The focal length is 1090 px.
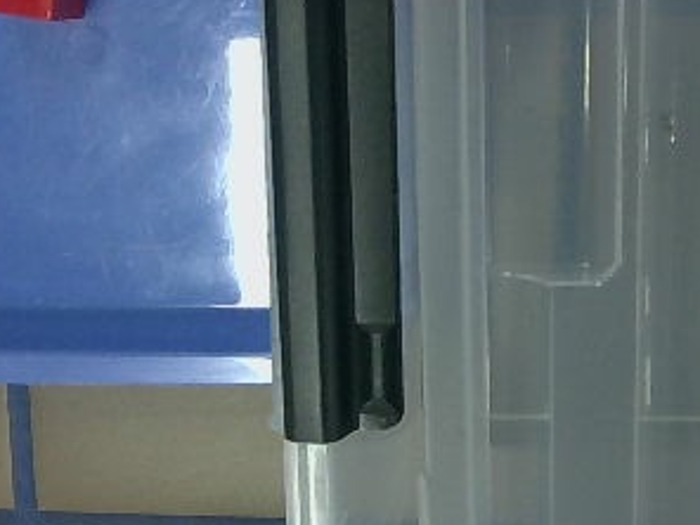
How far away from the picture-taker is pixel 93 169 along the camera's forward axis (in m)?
0.48

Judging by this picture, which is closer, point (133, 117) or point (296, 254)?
point (296, 254)

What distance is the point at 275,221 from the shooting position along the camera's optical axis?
0.30m

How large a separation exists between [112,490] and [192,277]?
0.11 meters

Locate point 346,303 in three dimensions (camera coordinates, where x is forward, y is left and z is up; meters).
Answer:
(0.309, 0.001, -0.011)

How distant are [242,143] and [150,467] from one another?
15.7cm

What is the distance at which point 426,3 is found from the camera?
299 millimetres

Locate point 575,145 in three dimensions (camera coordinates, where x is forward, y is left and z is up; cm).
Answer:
(44.5, -9.3, 4.8)

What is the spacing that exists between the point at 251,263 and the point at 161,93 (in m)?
0.08

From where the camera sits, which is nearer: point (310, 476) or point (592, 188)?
point (310, 476)

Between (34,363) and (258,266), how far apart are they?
102mm

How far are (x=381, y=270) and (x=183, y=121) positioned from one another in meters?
0.19

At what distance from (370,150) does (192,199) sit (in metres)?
0.19

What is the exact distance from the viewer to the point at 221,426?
50.4cm

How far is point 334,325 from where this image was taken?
30.9 centimetres

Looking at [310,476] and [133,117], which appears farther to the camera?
[133,117]

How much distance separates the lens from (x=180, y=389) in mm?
502

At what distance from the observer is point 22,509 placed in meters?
0.53

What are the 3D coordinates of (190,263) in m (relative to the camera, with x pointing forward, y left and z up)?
(0.485, 0.068, 0.000)

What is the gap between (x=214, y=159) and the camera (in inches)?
18.53

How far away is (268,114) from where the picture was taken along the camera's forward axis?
0.30 m
